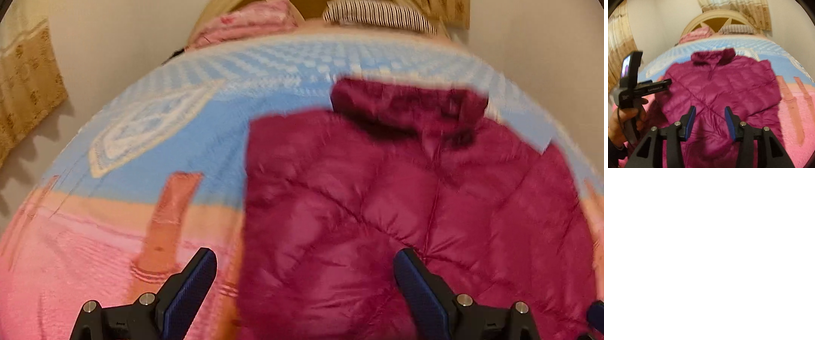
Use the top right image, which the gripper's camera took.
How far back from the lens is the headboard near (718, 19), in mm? 1260 mm.
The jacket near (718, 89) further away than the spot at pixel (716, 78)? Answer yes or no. No.
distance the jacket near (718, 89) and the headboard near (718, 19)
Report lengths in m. 1.688 m.
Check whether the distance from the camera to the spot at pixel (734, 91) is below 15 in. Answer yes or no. Yes.
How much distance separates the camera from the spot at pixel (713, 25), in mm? 1376 mm.
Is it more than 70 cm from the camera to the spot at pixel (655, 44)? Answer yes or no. Yes.
